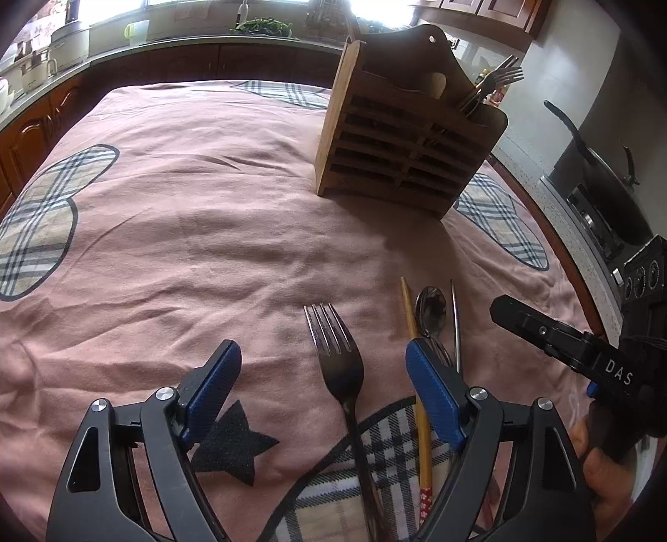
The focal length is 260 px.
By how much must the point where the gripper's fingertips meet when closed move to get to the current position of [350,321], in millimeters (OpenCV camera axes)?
(18, -6, 24)

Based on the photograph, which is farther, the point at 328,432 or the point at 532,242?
the point at 532,242

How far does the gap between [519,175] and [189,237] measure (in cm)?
59.7

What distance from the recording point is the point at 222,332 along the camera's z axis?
130 millimetres

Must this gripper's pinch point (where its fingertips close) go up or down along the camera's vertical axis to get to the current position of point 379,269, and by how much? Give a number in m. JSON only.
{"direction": "up", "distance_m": 0.038}

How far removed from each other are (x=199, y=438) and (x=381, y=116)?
8.41 inches

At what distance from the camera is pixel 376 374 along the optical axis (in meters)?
0.14

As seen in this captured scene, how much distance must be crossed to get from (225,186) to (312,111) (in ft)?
0.78

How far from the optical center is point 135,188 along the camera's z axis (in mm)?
170

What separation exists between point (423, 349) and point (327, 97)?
1.574ft

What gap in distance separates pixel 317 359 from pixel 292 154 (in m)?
0.21

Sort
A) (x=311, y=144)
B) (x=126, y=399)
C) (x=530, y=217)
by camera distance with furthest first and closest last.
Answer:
1. (x=530, y=217)
2. (x=311, y=144)
3. (x=126, y=399)

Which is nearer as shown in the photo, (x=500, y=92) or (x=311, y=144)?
(x=311, y=144)

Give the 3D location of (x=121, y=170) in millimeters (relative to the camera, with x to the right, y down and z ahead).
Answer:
(-194, -100, 178)

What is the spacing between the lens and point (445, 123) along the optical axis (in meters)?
0.16

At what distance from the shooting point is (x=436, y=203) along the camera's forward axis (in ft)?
0.78

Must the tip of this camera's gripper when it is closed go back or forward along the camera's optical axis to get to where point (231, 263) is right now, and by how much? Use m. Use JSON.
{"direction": "forward", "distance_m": 0.027}

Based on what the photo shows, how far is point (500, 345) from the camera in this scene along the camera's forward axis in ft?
0.57

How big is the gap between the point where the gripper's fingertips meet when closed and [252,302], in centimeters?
4.6

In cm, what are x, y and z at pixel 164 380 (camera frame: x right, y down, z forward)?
(-7.9, 5.4, 10.4)

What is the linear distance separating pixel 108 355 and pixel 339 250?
0.17 meters

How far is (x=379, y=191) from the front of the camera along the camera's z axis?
0.735 feet

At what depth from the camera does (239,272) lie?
15.5cm

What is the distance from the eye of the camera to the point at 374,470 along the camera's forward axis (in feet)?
0.35

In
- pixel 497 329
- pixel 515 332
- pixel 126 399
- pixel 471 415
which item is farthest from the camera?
pixel 497 329

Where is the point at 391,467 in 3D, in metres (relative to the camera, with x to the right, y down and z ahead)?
(0.039, 0.108, 0.109)

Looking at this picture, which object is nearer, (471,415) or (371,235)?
(471,415)
